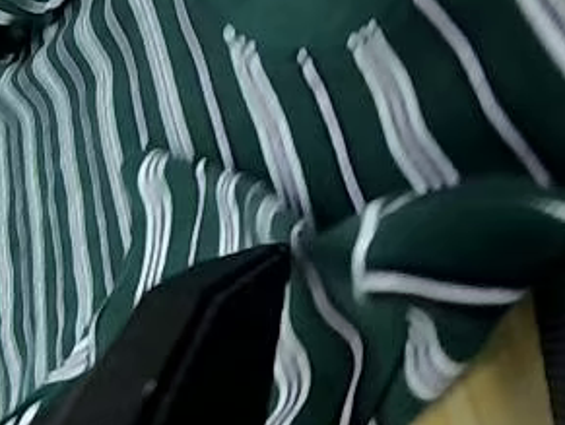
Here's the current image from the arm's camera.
d(the surface at 408,156, the surface at 321,105) ... 3.0 centimeters
depth reading for the surface at 373,98 ... 11.9 centimeters
further back: the surface at 358,92 or the surface at 59,101 ... The surface at 59,101
